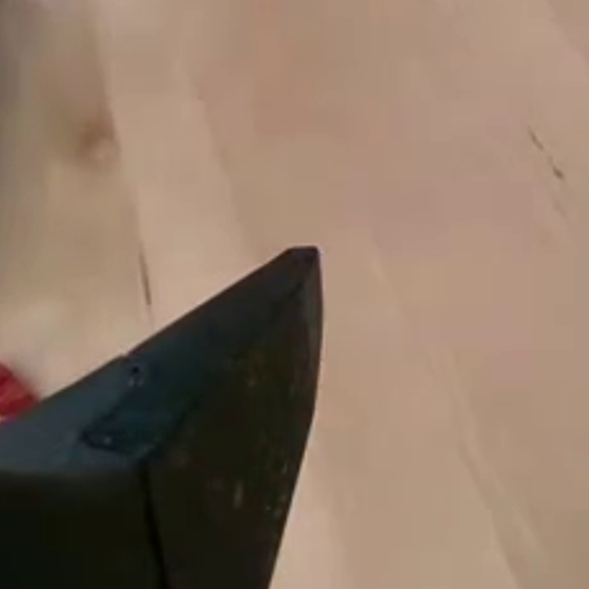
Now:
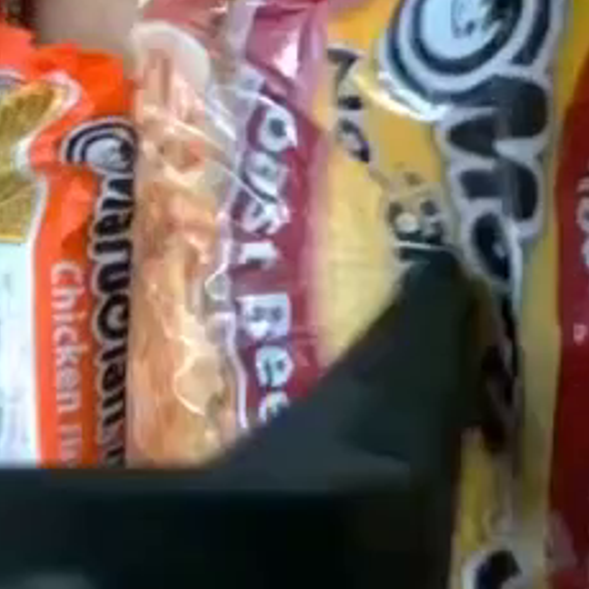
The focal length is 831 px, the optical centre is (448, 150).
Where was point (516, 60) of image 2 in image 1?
out of view
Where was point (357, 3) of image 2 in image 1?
out of view
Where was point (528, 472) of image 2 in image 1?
out of view
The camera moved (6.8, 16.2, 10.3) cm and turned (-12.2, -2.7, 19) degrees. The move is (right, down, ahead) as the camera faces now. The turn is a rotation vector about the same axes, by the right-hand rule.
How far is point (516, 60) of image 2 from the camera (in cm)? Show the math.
Same point in image 1: out of view, so can't triangulate
Depth by eye ≈ 8.6 cm
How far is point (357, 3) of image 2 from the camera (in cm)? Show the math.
Same point in image 1: out of view, so can't triangulate
Depth by eye ≈ 10.0 cm
